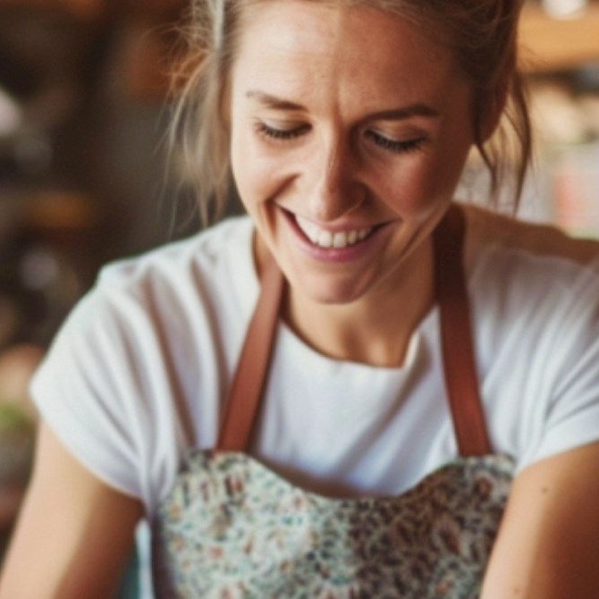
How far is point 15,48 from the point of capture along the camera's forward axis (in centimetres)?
366

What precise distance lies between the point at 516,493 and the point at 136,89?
7.04 feet

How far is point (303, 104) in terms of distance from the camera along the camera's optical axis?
50.1 inches

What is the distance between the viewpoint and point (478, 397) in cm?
149

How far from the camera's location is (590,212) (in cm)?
320

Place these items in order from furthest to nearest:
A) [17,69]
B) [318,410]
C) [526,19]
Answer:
[17,69] → [526,19] → [318,410]

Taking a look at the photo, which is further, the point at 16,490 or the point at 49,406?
the point at 16,490

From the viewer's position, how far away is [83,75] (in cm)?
385

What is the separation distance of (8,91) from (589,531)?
2388 mm

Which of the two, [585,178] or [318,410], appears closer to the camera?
[318,410]

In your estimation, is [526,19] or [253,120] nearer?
[253,120]

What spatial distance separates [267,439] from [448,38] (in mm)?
416

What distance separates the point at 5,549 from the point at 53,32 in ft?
4.69

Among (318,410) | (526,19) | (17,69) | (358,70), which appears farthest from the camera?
(17,69)

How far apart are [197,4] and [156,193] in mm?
2284

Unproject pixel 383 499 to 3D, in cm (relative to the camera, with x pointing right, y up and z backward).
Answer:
(8, -18, -147)

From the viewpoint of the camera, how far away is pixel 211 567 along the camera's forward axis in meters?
1.50

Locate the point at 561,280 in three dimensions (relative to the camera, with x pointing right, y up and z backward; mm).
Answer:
(241, 17, -1509)

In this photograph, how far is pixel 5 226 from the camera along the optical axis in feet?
11.9

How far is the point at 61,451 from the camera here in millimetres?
1459

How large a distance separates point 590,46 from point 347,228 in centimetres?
163

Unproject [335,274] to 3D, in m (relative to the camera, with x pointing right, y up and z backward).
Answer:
(0.03, 0.02, -1.32)

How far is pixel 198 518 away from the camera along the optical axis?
1.49 m
